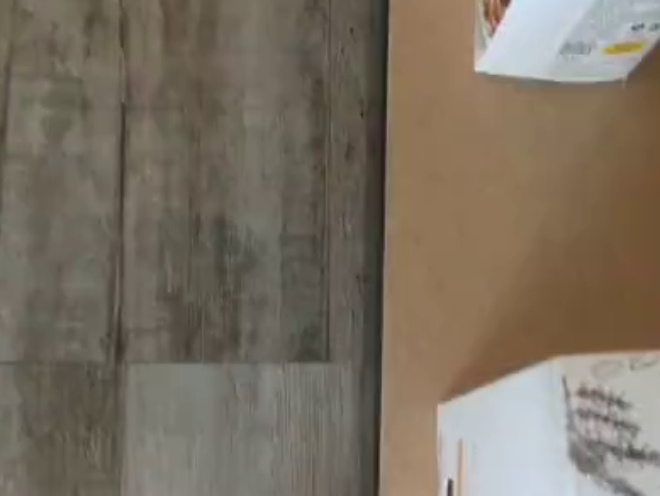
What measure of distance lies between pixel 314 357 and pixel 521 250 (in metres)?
0.109

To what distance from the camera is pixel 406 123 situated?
375mm

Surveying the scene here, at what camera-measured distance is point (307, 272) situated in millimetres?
437

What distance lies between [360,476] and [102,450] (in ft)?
0.342

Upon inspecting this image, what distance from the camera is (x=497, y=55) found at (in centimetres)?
35.9

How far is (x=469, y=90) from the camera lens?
377mm

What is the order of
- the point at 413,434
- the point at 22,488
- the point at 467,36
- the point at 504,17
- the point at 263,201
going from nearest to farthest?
the point at 504,17 → the point at 413,434 → the point at 467,36 → the point at 22,488 → the point at 263,201

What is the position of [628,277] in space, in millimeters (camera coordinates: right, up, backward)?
(108, -11, -363)

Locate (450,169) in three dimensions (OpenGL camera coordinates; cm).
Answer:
(4.4, 2.9, -37.1)

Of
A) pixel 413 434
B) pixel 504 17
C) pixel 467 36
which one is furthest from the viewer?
pixel 467 36

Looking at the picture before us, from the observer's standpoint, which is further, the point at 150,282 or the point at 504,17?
the point at 150,282

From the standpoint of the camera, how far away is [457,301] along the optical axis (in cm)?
36.1

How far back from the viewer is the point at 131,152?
44.5 cm

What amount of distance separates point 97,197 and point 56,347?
6.4 centimetres

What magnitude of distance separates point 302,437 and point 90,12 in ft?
0.670

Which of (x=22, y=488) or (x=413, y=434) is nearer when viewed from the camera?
(x=413, y=434)

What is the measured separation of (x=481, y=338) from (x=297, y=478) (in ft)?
0.359

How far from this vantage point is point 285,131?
1.475ft

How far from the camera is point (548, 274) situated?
363mm

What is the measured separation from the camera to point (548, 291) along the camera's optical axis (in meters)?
0.362

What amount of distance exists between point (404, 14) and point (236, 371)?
0.159m

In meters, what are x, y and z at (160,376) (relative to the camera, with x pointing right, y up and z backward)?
(-0.069, -0.053, -0.426)

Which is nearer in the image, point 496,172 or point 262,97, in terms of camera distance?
point 496,172
